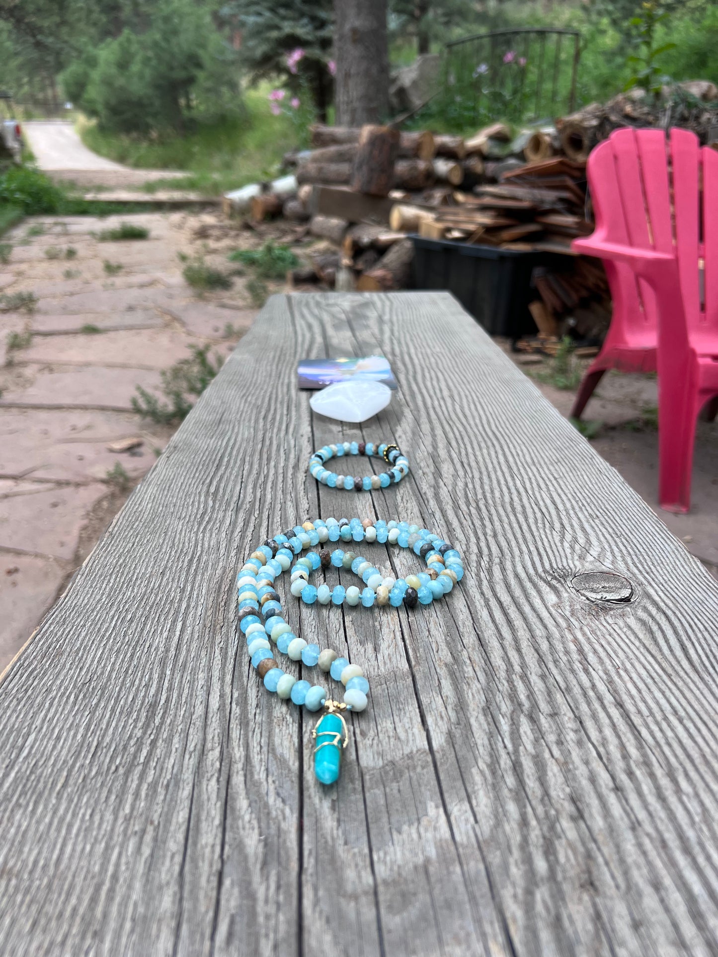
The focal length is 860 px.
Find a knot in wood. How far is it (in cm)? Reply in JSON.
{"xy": [602, 587], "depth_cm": 47.7}
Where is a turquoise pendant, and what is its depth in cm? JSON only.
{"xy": [329, 743], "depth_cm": 40.1}
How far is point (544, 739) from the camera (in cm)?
41.0
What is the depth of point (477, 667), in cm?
43.8
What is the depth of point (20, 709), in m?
0.419
